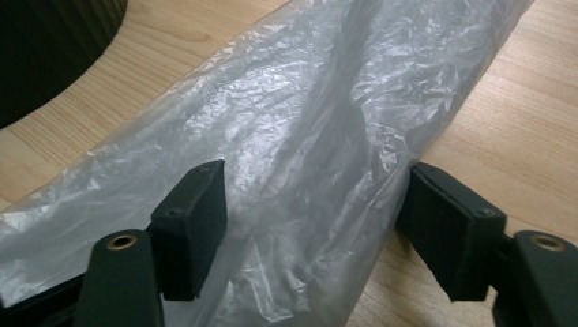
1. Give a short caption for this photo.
Gripper over a crumpled plastic bag
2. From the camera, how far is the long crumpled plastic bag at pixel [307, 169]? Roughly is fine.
Roughly 0.09 meters.
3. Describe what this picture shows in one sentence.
A crumpled, see-through plastic bag lies across a light wood-grain surface between two black gripper fingers, with part of a dark, ribbed, rounded object in the top left corner.
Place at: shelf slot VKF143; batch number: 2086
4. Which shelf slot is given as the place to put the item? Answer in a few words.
Shelf slot VKF143
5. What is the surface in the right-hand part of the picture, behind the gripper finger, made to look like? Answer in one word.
Wood
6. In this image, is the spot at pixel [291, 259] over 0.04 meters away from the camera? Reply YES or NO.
YES.
